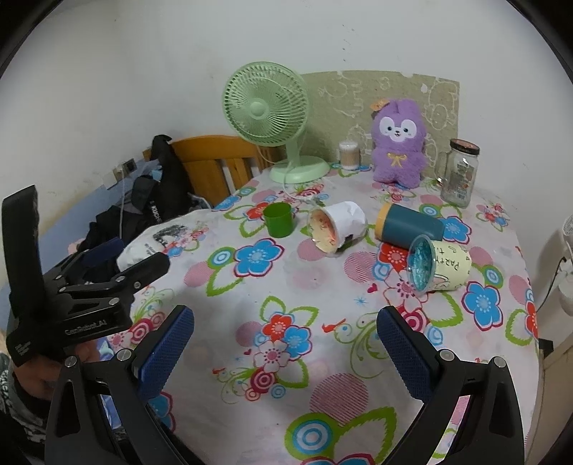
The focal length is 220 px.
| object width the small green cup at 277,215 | 5cm |
